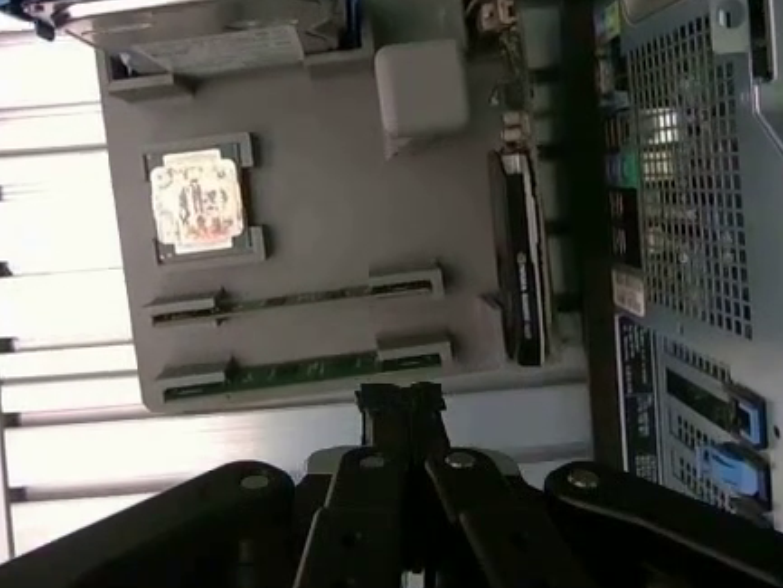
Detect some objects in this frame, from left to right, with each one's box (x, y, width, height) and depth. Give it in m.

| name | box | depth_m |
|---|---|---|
| CPU processor | [145, 134, 119, 130] | 0.348 |
| green RAM module | [165, 338, 285, 64] | 0.341 |

